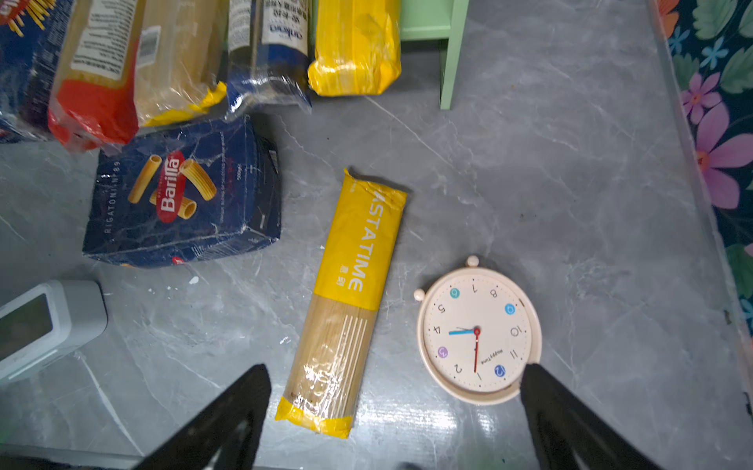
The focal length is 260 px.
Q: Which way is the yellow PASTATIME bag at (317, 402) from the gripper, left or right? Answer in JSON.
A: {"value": "left"}
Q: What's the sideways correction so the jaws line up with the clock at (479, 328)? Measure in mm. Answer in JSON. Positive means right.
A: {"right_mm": 93}
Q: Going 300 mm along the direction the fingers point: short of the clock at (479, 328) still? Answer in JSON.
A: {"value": false}
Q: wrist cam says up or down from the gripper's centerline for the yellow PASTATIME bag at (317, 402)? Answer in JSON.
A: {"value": "down"}
